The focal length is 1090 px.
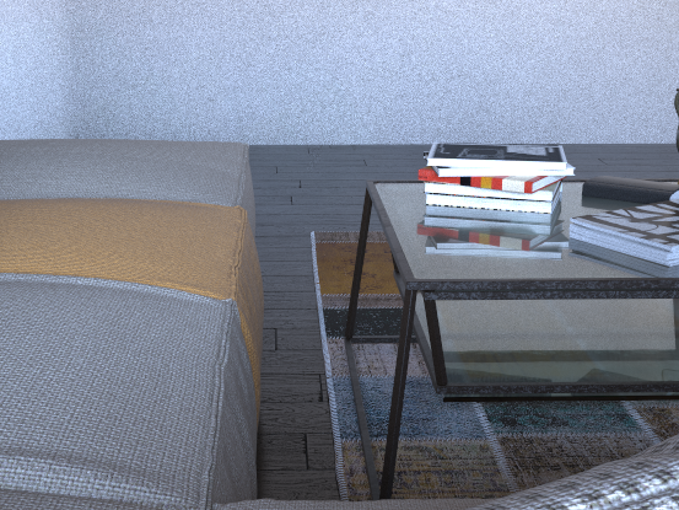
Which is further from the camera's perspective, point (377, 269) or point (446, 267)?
point (377, 269)

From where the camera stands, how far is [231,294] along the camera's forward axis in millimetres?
1750

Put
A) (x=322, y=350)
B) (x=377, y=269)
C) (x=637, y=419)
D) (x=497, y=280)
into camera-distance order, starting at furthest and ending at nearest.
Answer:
(x=377, y=269) > (x=322, y=350) > (x=637, y=419) > (x=497, y=280)

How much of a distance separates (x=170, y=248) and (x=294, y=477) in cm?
45

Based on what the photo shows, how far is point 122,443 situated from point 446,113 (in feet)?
13.9

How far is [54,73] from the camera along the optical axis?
5078 mm

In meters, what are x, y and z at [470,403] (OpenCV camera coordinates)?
(0.26, 0.30, 2.22)

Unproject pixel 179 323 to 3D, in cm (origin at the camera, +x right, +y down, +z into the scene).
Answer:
(-23, 10, 154)

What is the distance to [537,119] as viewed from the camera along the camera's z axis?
5.27 metres

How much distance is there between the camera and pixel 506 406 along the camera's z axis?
221 cm

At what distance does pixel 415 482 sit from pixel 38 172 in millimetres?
1205

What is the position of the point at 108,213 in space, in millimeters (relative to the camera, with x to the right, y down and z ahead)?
(-439, -80, 2057)

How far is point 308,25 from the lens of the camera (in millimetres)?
5087

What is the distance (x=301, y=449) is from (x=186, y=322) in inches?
22.0

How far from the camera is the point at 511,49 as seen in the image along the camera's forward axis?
5169 millimetres

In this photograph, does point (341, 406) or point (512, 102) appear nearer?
point (341, 406)

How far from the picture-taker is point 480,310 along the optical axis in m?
2.20

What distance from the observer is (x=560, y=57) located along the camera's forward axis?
519 cm

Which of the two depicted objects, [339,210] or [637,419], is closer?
[637,419]

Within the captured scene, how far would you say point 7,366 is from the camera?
1.27 meters

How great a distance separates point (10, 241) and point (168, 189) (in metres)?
0.68

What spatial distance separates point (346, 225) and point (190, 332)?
2.18m

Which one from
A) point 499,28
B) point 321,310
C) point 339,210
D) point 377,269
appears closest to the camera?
point 321,310
